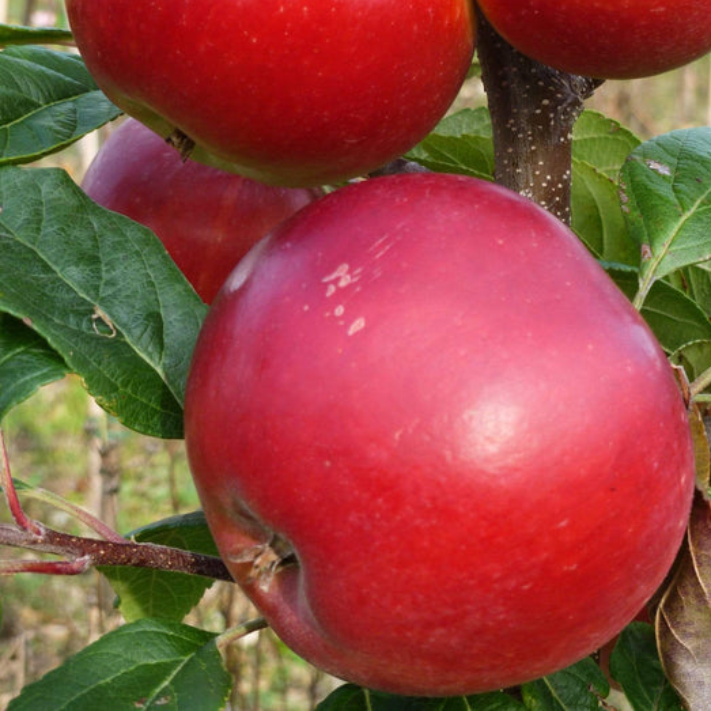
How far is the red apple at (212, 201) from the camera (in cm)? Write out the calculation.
Edge pixels: (120, 124), (254, 246)
Real size ~ 4.0 cm
Size in pixels = sqrt((254 - 120)**2 + (246 - 124)**2) = 181 px
Focal length ~ 2520 px
Depth = focal length * real size / size in pixels = 2520 * 4.0 / 181 = 55.7 cm
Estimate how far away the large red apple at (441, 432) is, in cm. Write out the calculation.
Edge pixels: (431, 171), (431, 695)
Real size ~ 9.7 cm
Size in pixels = 695 - 171 = 524 px
Depth = focal length * real size / size in pixels = 2520 * 9.7 / 524 = 46.6 cm
